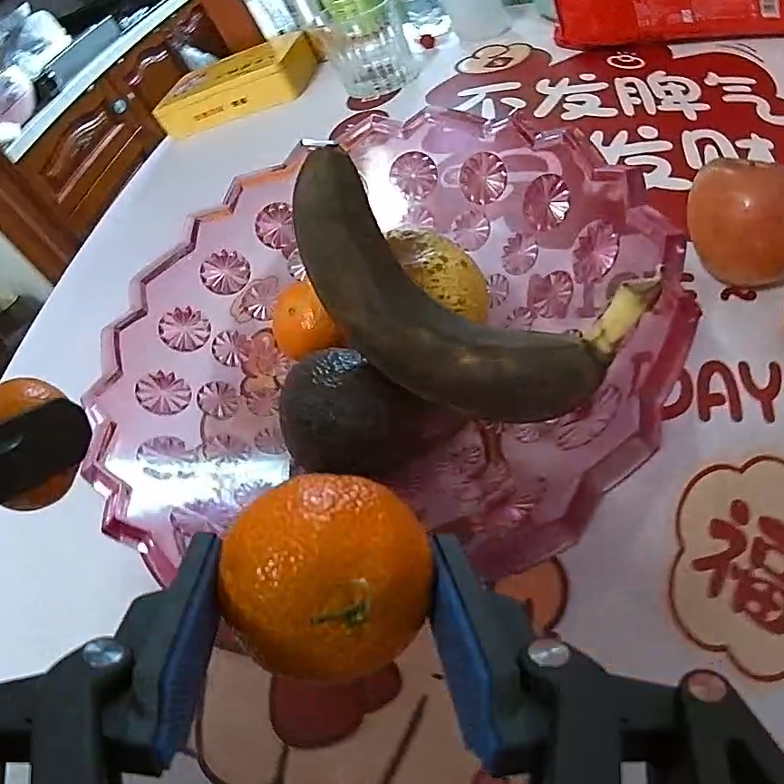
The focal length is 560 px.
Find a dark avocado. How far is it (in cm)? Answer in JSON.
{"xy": [344, 418], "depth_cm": 21.1}
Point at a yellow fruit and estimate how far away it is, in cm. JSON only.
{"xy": [430, 258], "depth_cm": 22.6}
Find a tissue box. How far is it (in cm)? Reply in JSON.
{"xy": [268, 74], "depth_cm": 51.2}
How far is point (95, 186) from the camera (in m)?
1.358
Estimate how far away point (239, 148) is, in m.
0.513
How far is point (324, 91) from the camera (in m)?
0.515
